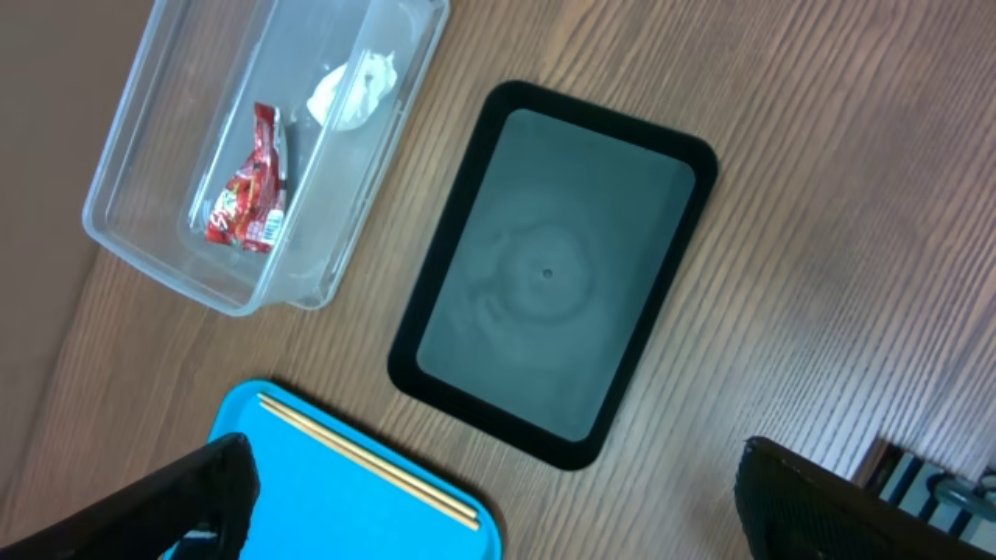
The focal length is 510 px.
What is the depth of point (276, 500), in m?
0.494
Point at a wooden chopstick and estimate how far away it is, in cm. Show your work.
Pixel: (399, 476)
Edge pixels: (259, 399), (478, 522)
Apparent size = √((478 − 259)² + (522 − 399)²) = 251 px
Physical size ≈ 24.1 cm
Depth = focal length × physical size / apparent size = 510 × 24.1 / 251 = 49.0 cm
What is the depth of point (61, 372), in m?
0.560
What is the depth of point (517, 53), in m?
0.436
